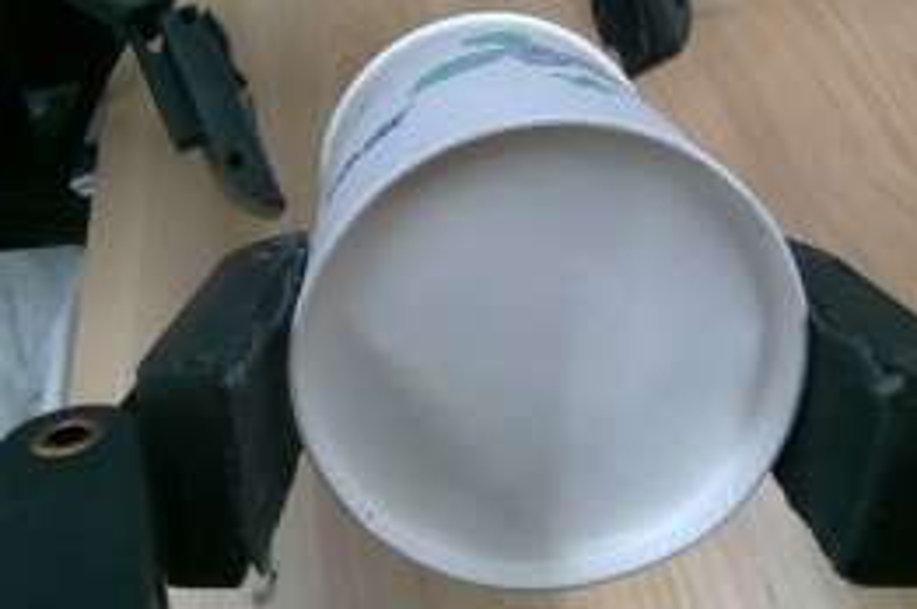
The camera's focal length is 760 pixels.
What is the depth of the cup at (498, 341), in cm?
7.9
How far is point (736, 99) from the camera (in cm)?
30.3
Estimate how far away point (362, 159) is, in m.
0.08
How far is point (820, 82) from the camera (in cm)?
30.2
